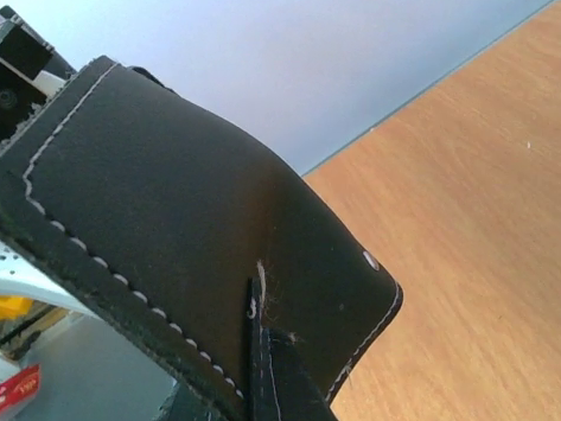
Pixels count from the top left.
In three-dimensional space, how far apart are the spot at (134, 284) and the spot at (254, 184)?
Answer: 4.9 cm.
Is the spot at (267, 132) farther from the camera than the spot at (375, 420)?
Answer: Yes.
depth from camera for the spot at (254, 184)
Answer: 11.3 cm.
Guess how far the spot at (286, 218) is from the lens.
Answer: 12.1 cm.
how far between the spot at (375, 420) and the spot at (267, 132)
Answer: 47.3 cm.
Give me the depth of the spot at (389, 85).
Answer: 78.0 cm.
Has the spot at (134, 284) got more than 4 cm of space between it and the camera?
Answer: Yes.
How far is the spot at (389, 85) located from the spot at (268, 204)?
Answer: 71.8 cm.
